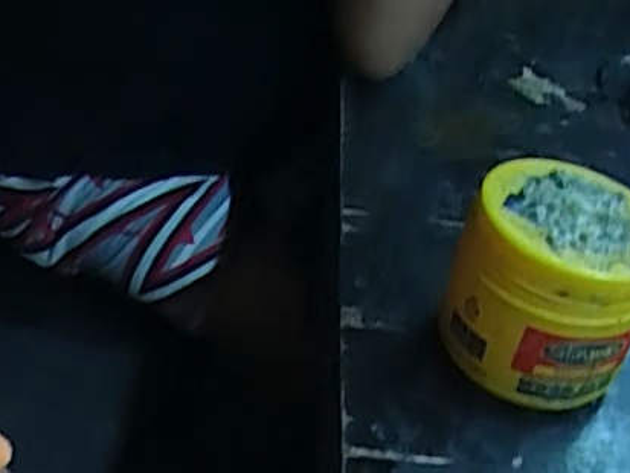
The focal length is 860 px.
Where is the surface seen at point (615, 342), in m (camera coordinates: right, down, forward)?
(0.137, 0.048, 0.398)

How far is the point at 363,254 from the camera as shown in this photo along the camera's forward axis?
49.8cm

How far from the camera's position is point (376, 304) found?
47.1 centimetres

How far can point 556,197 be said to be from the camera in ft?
1.31

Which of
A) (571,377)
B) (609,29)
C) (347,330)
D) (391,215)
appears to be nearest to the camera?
(571,377)

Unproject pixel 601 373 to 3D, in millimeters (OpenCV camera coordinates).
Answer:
(134, 64, 409)

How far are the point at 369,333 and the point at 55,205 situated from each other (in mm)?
375

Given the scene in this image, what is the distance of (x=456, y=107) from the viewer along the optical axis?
62.4 cm

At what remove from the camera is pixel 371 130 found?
2.019ft

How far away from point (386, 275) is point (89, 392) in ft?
1.16

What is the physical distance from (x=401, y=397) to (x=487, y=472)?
0.183 feet

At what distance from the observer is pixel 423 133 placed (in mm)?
600

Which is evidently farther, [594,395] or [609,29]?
[609,29]

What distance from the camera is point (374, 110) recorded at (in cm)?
64.0

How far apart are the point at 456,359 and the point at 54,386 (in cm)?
44.2

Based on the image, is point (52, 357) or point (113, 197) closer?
point (113, 197)

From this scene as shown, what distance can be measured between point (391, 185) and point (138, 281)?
9.88 inches

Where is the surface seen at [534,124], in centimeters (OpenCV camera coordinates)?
(15.3, -7.8, 60.9)

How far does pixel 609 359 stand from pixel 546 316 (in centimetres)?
4.7

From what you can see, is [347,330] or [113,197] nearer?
[347,330]

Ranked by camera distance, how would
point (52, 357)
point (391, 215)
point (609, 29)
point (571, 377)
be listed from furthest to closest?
point (52, 357), point (609, 29), point (391, 215), point (571, 377)

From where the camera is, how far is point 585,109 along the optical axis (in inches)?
24.57

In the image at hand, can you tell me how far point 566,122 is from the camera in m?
0.62
